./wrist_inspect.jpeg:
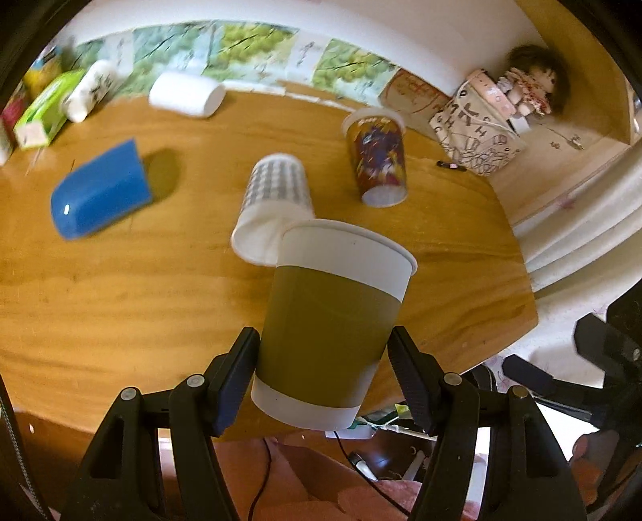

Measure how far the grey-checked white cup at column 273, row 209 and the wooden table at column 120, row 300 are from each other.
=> 6.2 inches
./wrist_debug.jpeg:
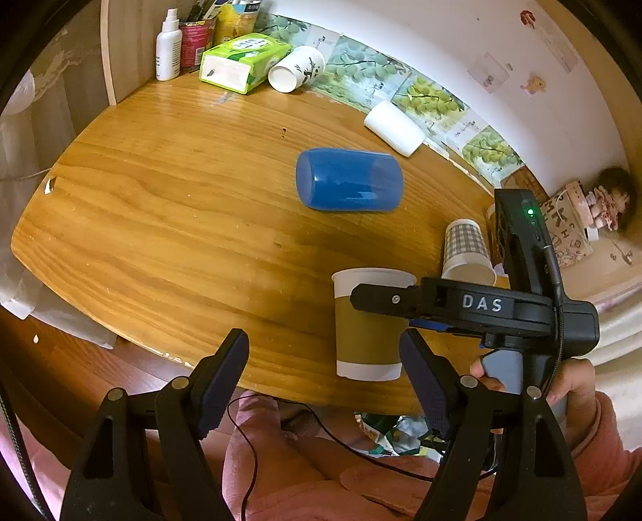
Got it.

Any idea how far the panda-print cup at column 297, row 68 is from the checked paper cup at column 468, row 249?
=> 13.8 inches
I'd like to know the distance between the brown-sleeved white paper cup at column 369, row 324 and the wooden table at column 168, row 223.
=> 7.7 inches
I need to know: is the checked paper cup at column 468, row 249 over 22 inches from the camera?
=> no
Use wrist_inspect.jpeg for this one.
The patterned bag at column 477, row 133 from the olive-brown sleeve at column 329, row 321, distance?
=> 21.0 inches
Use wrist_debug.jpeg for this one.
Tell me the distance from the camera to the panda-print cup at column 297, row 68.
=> 11.1 inches
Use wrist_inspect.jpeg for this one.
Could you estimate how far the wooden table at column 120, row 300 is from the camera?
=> 6.2 inches
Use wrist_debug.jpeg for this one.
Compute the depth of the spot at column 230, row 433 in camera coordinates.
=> 28.0 inches
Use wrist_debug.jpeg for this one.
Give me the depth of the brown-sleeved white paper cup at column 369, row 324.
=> 6.5 inches
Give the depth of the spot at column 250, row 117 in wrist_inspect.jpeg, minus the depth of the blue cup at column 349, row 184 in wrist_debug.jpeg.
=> 2.6 inches
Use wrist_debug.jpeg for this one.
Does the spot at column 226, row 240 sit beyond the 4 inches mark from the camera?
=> yes
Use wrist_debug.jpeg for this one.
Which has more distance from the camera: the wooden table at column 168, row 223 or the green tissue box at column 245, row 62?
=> the green tissue box
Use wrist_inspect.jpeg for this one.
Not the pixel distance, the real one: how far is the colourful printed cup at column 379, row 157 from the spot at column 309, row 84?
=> 10.5 inches
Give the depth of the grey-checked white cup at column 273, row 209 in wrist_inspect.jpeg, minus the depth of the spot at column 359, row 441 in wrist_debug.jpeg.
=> -27.2 inches
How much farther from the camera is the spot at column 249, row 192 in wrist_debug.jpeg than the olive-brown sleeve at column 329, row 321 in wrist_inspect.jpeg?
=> 5.7 inches
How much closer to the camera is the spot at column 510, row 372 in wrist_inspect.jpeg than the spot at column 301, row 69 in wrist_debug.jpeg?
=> 6.0 inches
